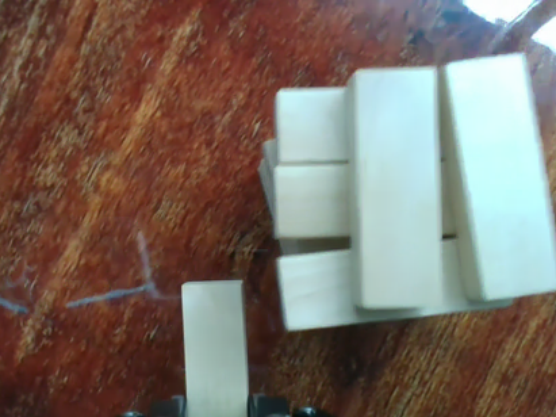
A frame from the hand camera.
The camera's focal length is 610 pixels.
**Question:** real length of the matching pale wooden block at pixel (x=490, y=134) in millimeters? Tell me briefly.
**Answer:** 74 mm, roughly.

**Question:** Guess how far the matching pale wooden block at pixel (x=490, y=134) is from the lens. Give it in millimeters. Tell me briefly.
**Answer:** Depth: 192 mm.

